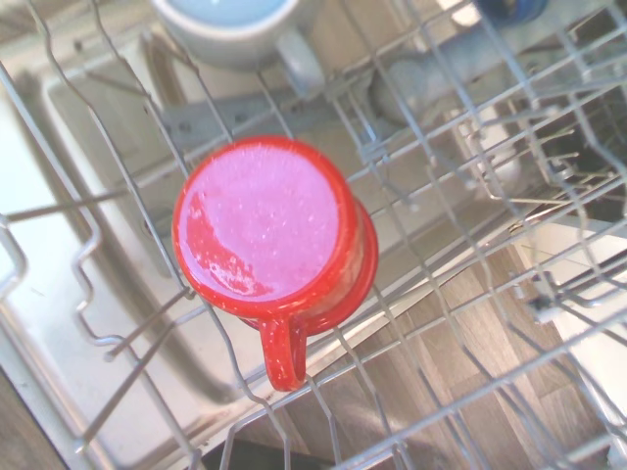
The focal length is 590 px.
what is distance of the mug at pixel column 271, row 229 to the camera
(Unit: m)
0.24 meters.
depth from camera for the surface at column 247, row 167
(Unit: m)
0.25 meters.
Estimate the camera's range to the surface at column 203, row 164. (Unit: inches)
10 inches.
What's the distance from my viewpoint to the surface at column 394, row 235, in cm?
69 centimeters.
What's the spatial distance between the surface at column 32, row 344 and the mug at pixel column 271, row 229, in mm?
422 millimeters.
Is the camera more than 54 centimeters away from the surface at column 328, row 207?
No.
